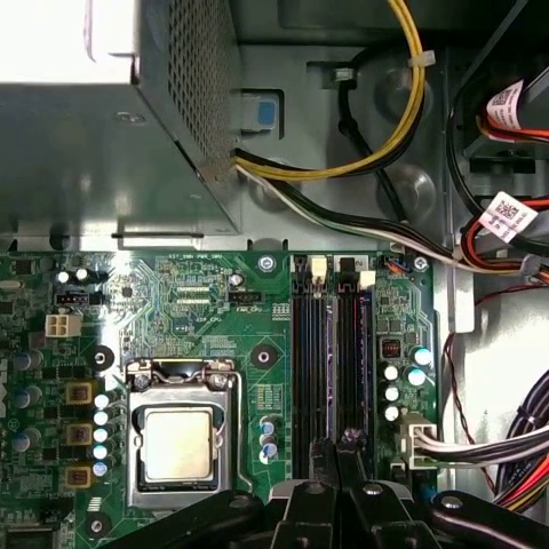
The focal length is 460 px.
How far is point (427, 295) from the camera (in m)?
0.216
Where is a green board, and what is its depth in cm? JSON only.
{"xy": [157, 303], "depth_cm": 21.1}
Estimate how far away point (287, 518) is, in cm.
9.3
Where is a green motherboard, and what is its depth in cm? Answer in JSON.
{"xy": [124, 386], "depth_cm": 20.6}
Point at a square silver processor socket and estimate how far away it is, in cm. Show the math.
Pixel: (177, 434)
Edges: (177, 407), (177, 482)
Apparent span = 482 − 407 = 75 px
Physical span ≈ 3.3 cm
Distance from the camera = focal length × physical span / apparent span = 460 × 3.3 / 75 = 20.2 cm
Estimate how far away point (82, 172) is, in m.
0.120
